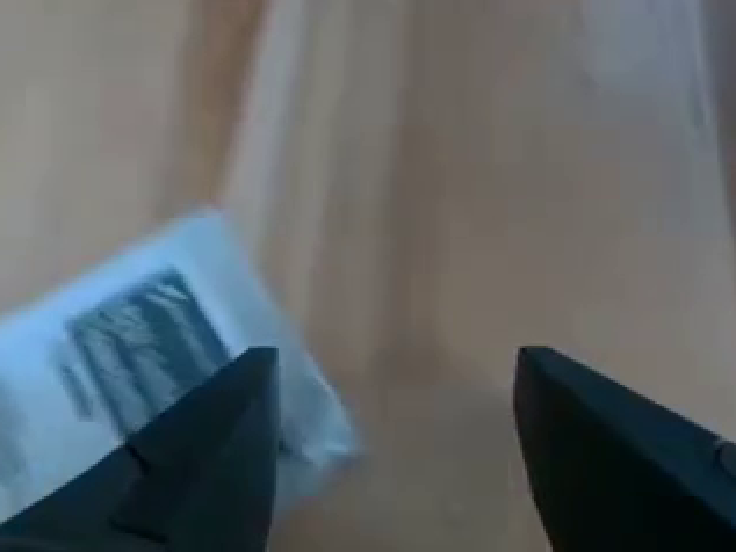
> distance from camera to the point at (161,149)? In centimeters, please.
approximately 13.5 centimeters
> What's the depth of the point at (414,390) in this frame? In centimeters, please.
approximately 11.5 centimeters
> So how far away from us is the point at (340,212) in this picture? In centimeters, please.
approximately 12.9 centimeters
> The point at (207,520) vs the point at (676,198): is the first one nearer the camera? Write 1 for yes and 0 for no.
1
